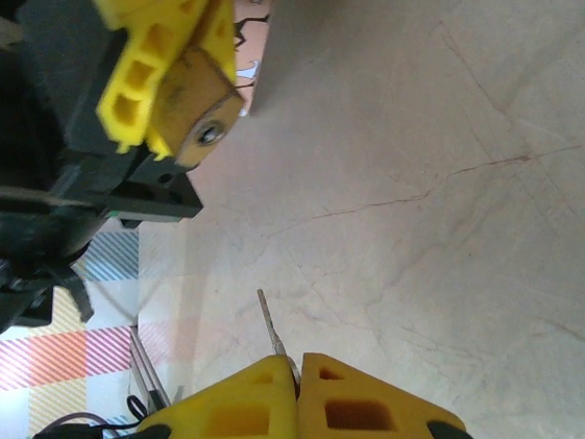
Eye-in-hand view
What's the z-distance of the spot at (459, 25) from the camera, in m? 0.134 m.
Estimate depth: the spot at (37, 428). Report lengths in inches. 27.2 in.
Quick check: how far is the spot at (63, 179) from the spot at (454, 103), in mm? 130 mm.
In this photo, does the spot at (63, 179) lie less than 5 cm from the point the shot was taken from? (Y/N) N.
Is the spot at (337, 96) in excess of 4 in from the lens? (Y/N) Y.
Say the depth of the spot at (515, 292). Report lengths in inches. 4.6 in.
